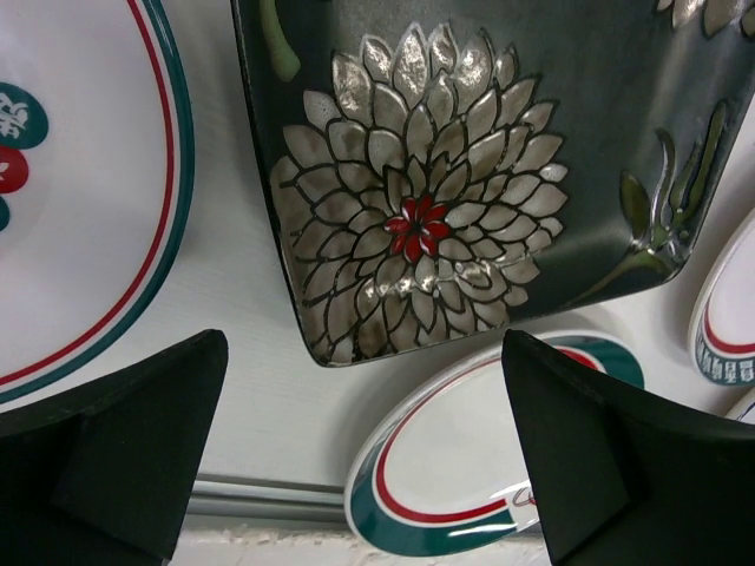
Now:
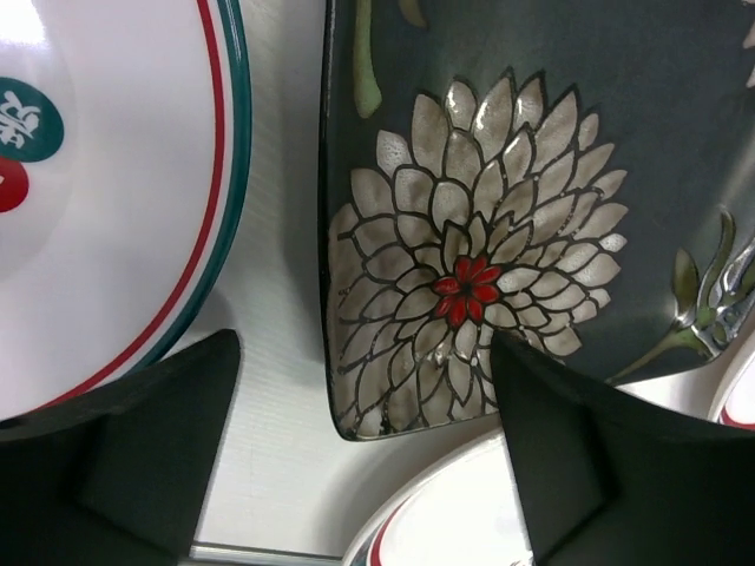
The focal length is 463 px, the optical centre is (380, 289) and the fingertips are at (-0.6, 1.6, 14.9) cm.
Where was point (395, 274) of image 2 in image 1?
[345, 217]
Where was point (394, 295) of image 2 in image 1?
[348, 236]
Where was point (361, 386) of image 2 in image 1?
[329, 318]
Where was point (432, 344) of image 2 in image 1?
[393, 279]
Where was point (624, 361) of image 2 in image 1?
[584, 284]
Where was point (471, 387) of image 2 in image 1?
[435, 316]
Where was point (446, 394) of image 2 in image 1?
[412, 323]
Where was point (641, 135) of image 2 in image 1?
[559, 67]
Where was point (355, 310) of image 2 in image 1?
[311, 250]
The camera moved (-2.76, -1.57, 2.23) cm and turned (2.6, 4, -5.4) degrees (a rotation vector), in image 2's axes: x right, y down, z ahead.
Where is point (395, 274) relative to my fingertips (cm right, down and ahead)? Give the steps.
Same point in image 1: (345, 217)
Lens distortion: small
With the camera's turn undone = (345, 217) rotated by (-2.6, -4, 5.4) degrees = (319, 233)
Parallax in x = 319 - 395 = -76 px
Pixels from centre = 319 - 380 = -61 px
Depth = (focal length * move right - pixels from centre * move ahead) / parallax = (463 * (-2.76) - (-61) * 2.23) / (-76) = (-1277.88 - (-136.03)) / (-76) = -1141.85 / (-76) = 15.0 cm
Right of the camera = (x - centre x) * depth / focal length = (395 - 380) * 15.0 / 463 = 0.5 cm
Down from the camera = (y - centre y) * depth / focal length = (274 - 289) * 15.0 / 463 = -0.5 cm
Offset = (right, down, depth) - fingertips = (0.5, -0.5, 15.0) - (-0.6, 1.6, 14.9) = (1.1, -2.1, 0.1) cm
Would the fingertips close on that exact spot? no
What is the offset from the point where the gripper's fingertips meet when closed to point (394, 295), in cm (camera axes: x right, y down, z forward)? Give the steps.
Same point in image 1: (348, 236)
Lens distortion: small
With the camera's turn undone = (348, 236) rotated by (-2.6, -4, 5.4) degrees = (320, 253)
Parallax in x = 320 - 394 = -74 px
Pixels from centre = 320 - 380 = -60 px
Depth = (focal length * move right - pixels from centre * move ahead) / parallax = (463 * (-2.76) - (-60) * 2.23) / (-74) = (-1277.88 - (-133.8)) / (-74) = -1144.08 / (-74) = 15.5 cm
Right of the camera = (x - centre x) * depth / focal length = (394 - 380) * 15.5 / 463 = 0.5 cm
Down from the camera = (y - centre y) * depth / focal length = (295 - 289) * 15.5 / 463 = 0.2 cm
Offset = (right, down, depth) - fingertips = (0.5, 0.2, 15.5) - (-0.6, 1.6, 14.9) = (1.1, -1.4, 0.6) cm
Would the fingertips close on that exact spot? maybe
